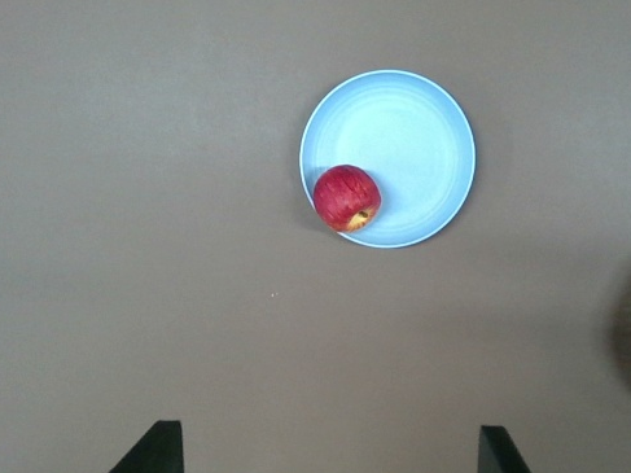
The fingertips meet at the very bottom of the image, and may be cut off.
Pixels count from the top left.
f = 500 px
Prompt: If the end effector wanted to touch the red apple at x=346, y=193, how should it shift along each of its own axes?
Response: left 0.3 inches, then up 4.1 inches, then forward 15.0 inches

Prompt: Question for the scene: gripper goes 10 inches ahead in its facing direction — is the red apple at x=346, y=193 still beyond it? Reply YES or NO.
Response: YES

